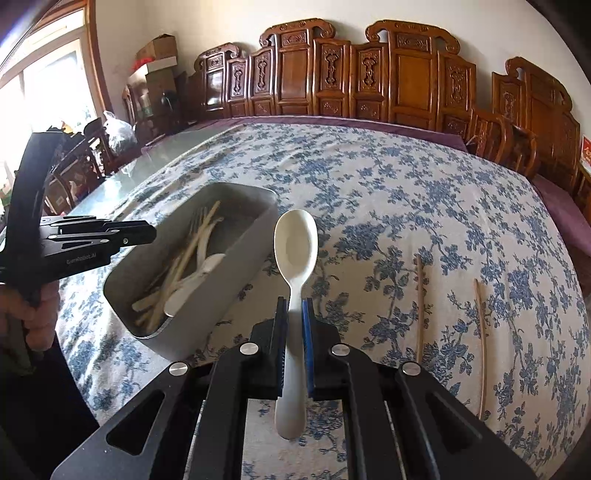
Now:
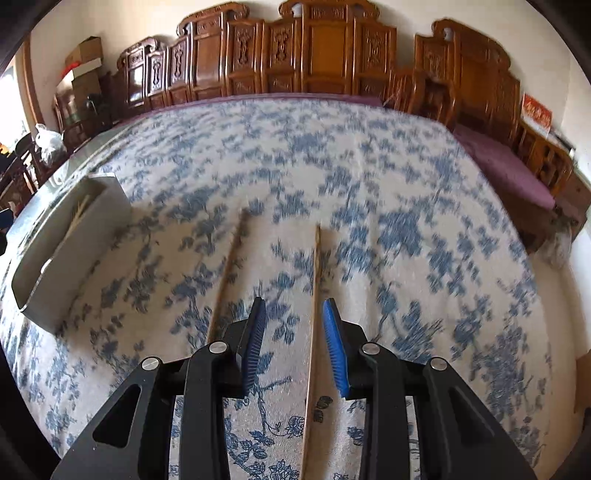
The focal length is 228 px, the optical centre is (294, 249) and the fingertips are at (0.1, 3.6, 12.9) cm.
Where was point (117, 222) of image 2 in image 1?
[268, 244]
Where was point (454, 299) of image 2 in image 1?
[549, 344]
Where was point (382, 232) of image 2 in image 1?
[511, 288]
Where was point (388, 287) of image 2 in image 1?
[517, 332]
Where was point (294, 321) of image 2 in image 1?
[471, 358]
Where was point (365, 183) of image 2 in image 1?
[494, 242]
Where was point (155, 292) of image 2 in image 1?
[349, 331]
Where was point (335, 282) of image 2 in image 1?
[491, 328]
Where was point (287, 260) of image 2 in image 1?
[461, 309]
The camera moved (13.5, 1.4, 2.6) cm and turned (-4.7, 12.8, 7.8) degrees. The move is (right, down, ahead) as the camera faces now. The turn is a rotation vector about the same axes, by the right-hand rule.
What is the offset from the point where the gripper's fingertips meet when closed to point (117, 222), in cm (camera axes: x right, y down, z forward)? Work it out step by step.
Same point in image 1: (268, 244)
Lens distortion: too large to triangulate
Estimated depth ≈ 21.8 cm
Right of the camera ≈ -21.9 cm
Down from the camera ≈ -3.4 cm
From the fingertips = (right, down, depth) - fingertips = (-21.9, -3.4, 21.8) - (0.1, 3.6, 12.9) = (-22.0, -7.0, 8.9) cm
Between the fingers? no
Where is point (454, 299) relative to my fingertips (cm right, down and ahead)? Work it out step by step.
Same point in image 1: (549, 344)
Lens distortion: too large to triangulate
Estimated depth ≈ 15.6 cm
Right of the camera ≈ 13.7 cm
Down from the camera ≈ 4.3 cm
From the fingertips = (right, down, depth) - fingertips = (13.7, 4.3, 15.6) - (0.1, 3.6, 12.9) = (13.6, 0.7, 2.7) cm
Between the fingers? no
